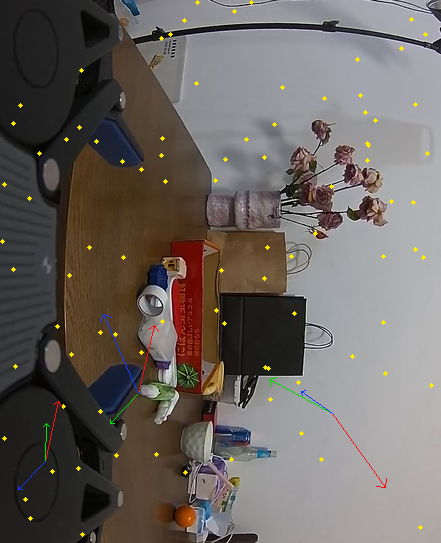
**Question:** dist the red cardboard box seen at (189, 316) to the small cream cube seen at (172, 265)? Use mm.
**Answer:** 122 millimetres

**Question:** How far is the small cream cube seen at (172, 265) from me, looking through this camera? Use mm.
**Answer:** 587 millimetres

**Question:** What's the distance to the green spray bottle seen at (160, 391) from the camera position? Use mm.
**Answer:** 516 millimetres

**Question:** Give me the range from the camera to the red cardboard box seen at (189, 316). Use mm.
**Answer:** 643 millimetres

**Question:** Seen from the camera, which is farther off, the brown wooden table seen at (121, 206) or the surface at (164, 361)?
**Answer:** The surface at (164, 361)

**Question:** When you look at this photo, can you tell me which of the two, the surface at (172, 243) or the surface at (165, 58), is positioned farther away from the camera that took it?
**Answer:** The surface at (165, 58)

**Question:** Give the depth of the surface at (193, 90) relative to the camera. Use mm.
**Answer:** 1162 millimetres

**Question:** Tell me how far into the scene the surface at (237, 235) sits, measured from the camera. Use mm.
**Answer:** 1058 millimetres

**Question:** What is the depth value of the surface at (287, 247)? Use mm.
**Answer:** 1072 millimetres

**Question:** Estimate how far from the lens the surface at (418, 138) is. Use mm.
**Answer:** 1009 millimetres

